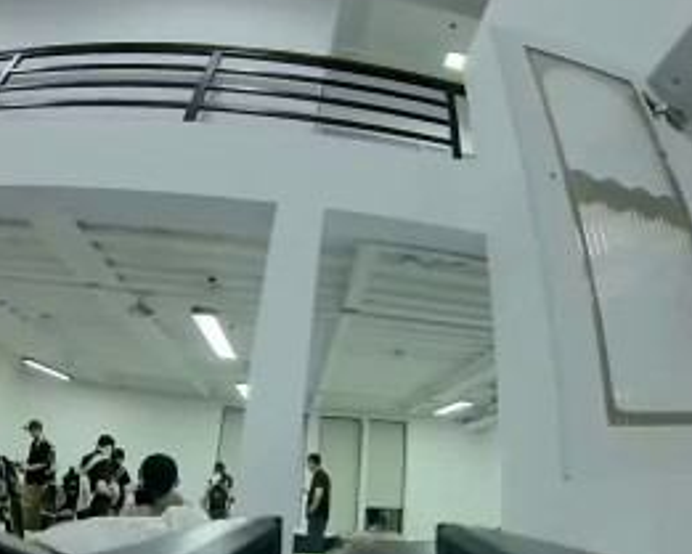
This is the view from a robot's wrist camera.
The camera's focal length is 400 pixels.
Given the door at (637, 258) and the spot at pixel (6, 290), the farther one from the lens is the spot at pixel (6, 290).
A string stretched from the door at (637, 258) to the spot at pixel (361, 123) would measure 6.8 ft.
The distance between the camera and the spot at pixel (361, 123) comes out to 7.4 ft.
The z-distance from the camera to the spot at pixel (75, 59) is 7.5 ft.
